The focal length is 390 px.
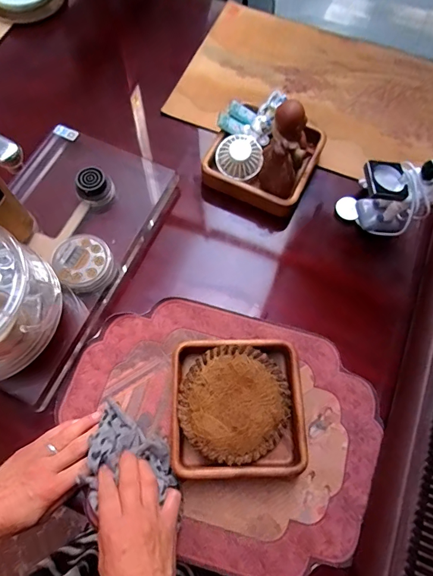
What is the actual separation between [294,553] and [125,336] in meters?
0.31

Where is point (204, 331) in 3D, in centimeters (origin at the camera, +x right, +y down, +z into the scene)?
(-1.5, 5.6, 50.8)

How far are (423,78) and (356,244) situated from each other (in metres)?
0.33

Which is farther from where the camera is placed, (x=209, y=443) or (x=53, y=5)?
(x=53, y=5)

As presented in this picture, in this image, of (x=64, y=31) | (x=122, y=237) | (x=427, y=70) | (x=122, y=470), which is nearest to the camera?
(x=122, y=470)

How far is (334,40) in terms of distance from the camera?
0.72m

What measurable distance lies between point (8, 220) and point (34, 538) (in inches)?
37.02

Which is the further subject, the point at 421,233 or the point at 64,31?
the point at 64,31

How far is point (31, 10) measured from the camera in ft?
2.37

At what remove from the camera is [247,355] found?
17.82 inches

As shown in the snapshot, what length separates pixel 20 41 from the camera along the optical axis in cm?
73.4

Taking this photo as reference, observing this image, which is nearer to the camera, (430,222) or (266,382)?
(266,382)

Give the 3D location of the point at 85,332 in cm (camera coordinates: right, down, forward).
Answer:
(-16.6, 5.6, 49.5)

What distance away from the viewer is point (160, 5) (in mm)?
1093

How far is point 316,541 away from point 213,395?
0.19m

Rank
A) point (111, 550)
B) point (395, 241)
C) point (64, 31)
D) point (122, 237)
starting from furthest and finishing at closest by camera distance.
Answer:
point (64, 31), point (395, 241), point (122, 237), point (111, 550)

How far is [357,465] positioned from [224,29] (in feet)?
2.45

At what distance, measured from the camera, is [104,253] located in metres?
0.51

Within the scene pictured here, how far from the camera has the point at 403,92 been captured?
2.164 ft

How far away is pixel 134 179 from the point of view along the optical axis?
57.3cm

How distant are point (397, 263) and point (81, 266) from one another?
46.0 cm

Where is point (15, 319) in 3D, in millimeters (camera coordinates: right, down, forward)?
(-193, 31, 375)

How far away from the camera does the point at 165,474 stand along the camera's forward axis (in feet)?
1.38
